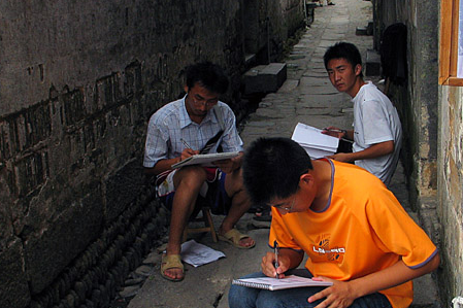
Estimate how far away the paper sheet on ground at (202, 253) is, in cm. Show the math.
Edges: (184, 242), (222, 258)
Real size ≈ 27.2 cm
Size in pixels = √((222 − 184)² + (258 − 242)²) = 41 px
Focal length ≈ 710 px
Distance from the camera = focal length × real size / size in pixels = 710 × 27.2 / 41 = 471.0 cm
